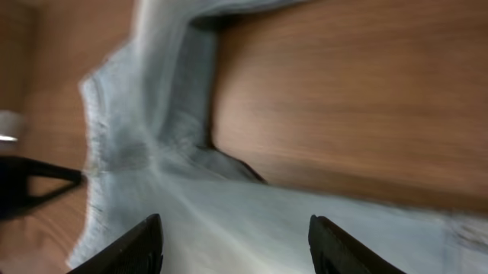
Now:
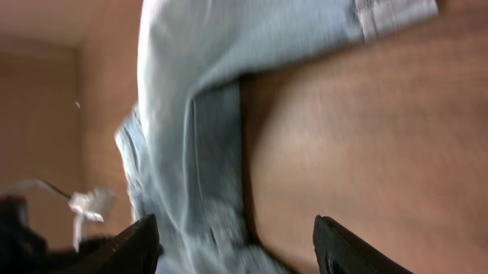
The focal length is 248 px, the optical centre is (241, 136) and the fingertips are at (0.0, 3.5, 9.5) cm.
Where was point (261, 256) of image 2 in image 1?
[218, 156]
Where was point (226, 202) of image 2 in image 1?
[194, 116]
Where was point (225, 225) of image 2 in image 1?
[191, 132]
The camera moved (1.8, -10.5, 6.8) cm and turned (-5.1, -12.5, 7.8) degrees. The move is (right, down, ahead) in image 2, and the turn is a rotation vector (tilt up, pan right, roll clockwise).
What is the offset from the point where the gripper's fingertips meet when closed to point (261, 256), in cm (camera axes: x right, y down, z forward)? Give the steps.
Match in image 1: (218, 156)
Lens distortion: small
Without the rotation = (218, 156) rotated by (5.1, 12.5, -7.8) degrees = (274, 133)
Shift in y = 133 - 256 = -123 px
Pixels from centre = 133 - 136 = -3 px
Depth = (focal length * move down - pixels from centre * move ahead) / shift = (248 * (-10.5) - (-3) * 6.8) / (-123) = (-2604 - (-20.4)) / (-123) = -2583.6 / (-123) = 21.0 cm
Right of the camera = (x - centre x) * depth / focal length = (261 - 241) * 21.0 / 248 = 1.7 cm
Down from the camera = (y - centre y) * depth / focal length = (256 - 136) * 21.0 / 248 = 10.2 cm
Offset = (right, down, depth) - fingertips = (1.7, 10.2, 21.0) - (0.0, 3.5, 9.5) = (1.7, 6.7, 11.5) cm
Is that point where the fingertips would close? no
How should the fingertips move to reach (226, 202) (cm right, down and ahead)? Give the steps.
Match in image 1: (194, 116)
Lens distortion: small
Without the rotation = (194, 116) rotated by (5.1, 12.5, -7.8) degrees = (245, 97)
Shift in y = 97 - 202 = -105 px
Pixels from centre = 97 - 136 = -39 px
Depth = (focal length * move down - pixels from centre * move ahead) / shift = (248 * (-10.5) - (-39) * 6.8) / (-105) = (-2604 - (-265.2)) / (-105) = -2338.8 / (-105) = 22.3 cm
Right of the camera = (x - centre x) * depth / focal length = (226 - 241) * 22.3 / 248 = -1.3 cm
Down from the camera = (y - centre y) * depth / focal length = (202 - 136) * 22.3 / 248 = 5.9 cm
Offset = (right, down, depth) - fingertips = (-1.3, 5.9, 22.3) - (0.0, 3.5, 9.5) = (-1.3, 2.4, 12.8) cm
Is that point where the fingertips would close? no
